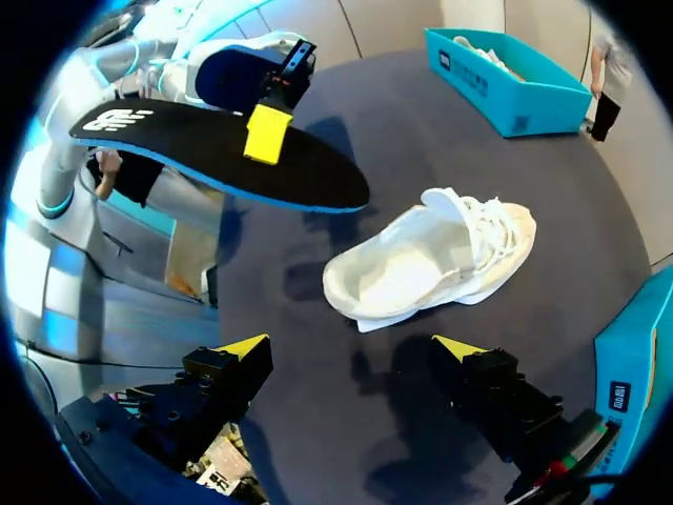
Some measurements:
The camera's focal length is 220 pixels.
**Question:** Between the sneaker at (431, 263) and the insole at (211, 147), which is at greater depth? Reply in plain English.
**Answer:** It would be the sneaker.

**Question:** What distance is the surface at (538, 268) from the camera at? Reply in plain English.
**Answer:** About 0.241 meters.

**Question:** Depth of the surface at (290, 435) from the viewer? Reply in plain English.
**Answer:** The depth is 0.264 meters.

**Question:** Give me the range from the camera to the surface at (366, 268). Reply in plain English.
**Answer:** Maybe 0.238 meters.

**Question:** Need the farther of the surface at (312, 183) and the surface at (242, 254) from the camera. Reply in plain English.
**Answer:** The surface at (242, 254), I'd say.

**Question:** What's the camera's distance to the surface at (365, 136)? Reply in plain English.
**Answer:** It's roughly 0.405 meters from the lens.

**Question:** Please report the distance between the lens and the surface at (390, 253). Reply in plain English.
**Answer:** 0.247 meters, roughly.

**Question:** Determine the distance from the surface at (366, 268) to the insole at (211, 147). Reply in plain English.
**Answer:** About 0.186 meters apart.

